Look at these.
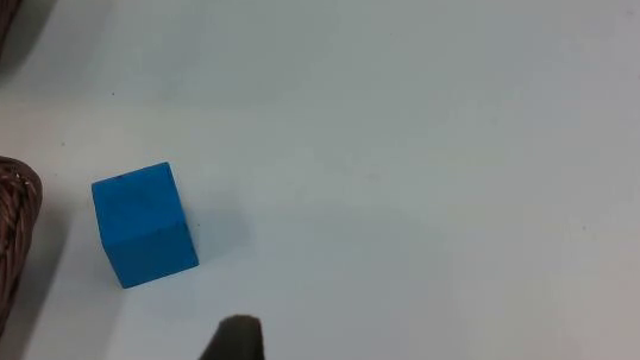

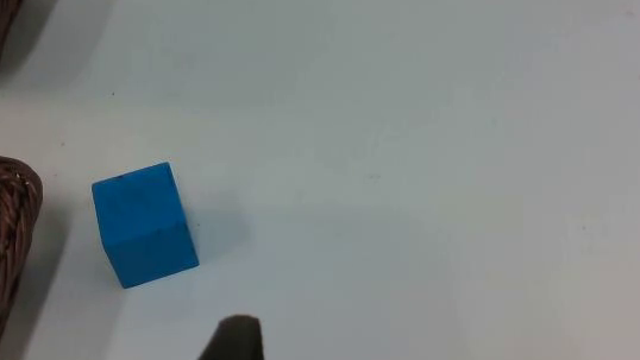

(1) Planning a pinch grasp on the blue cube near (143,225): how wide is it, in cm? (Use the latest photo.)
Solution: 4.9
